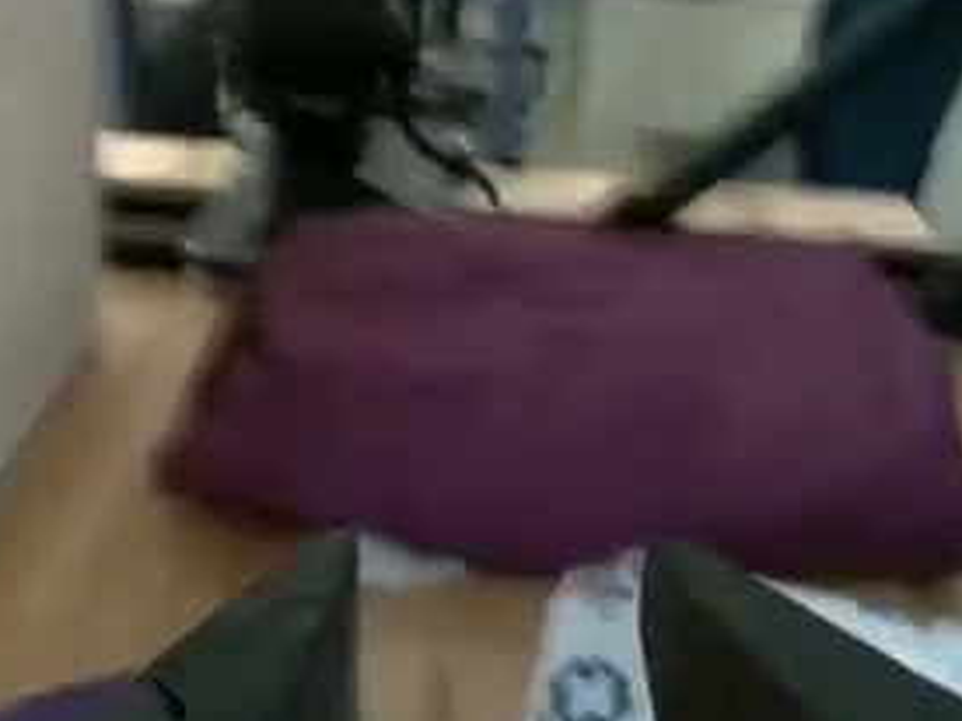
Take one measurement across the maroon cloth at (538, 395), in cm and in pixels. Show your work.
Physical span ≈ 29.5 cm
Opposite edges: (208, 369), (957, 430)
Span in pixels = √((957 - 208)² + (430 - 369)²) = 751 px
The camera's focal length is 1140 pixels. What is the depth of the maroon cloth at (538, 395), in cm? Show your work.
Depth = focal length · physical span / span in pixels = 1140 · 29.5 / 751 = 44.8 cm
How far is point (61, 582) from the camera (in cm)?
41.7
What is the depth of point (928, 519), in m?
0.412
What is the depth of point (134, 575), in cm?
42.2
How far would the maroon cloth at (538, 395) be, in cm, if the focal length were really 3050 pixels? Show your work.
Depth = focal length · physical span / span in pixels = 3050 · 29.5 / 751 = 119.8 cm
